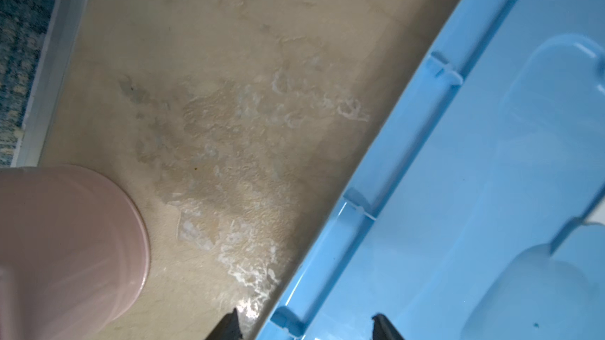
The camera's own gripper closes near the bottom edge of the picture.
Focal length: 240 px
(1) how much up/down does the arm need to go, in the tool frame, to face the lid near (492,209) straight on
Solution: Up by 26 mm
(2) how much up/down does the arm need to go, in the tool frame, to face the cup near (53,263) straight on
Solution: Up by 27 mm
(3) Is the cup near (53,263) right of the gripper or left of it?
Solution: Left
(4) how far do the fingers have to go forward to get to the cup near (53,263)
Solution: 7 mm
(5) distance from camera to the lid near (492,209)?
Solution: 123 mm
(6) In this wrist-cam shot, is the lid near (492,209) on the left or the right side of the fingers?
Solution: Right
